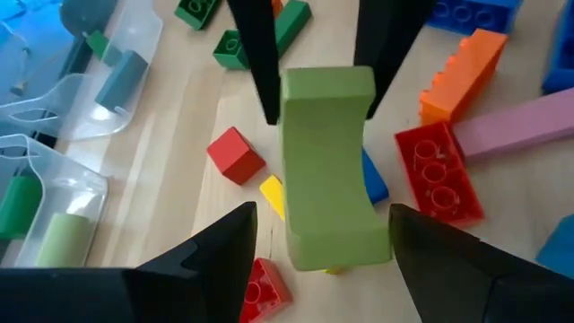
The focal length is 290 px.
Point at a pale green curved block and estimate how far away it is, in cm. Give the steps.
Pixel: (337, 231)
Endpoints: (321, 68), (341, 266)
Size in the image = √((341 - 321)² + (266 - 68)²) = 199 px
Physical size ≈ 5.9 cm
Distance = focal length · physical size / size in the image = 290 · 5.9 / 199 = 8.6 cm
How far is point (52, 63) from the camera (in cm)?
39.5
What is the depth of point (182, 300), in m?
0.051
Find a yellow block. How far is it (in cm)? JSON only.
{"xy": [272, 187], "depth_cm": 20.5}
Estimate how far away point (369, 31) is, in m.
0.095
